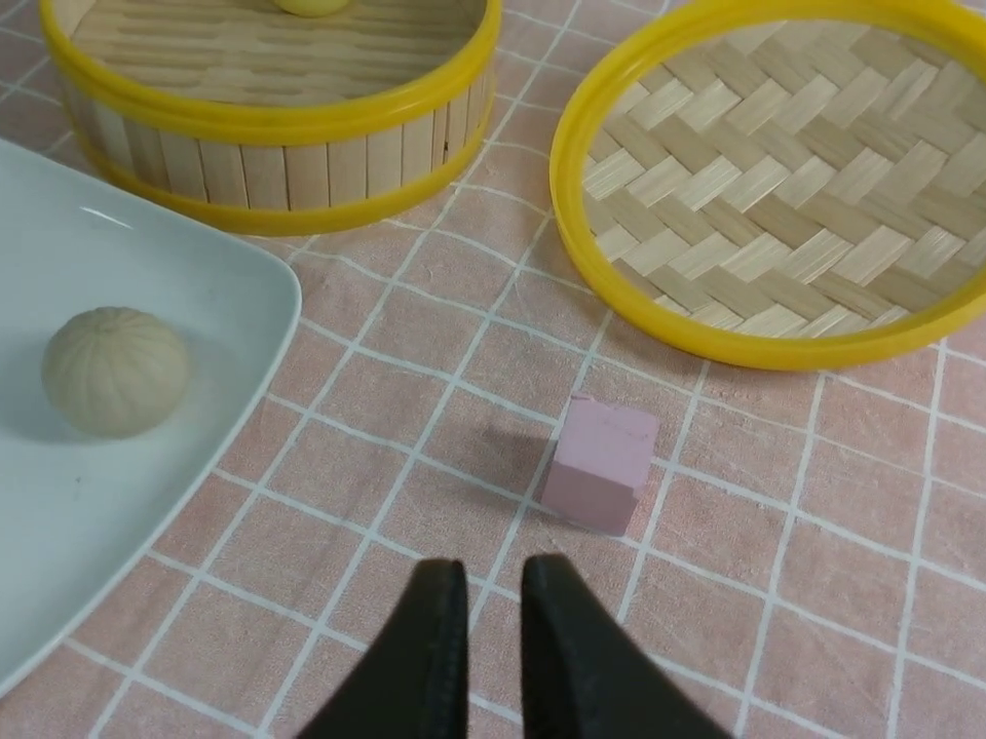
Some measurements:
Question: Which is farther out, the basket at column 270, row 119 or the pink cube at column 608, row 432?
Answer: basket

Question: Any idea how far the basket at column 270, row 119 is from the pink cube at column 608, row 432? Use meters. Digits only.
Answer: 0.20

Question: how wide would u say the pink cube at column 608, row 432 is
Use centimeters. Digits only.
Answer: 3

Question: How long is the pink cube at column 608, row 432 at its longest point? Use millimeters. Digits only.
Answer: 47

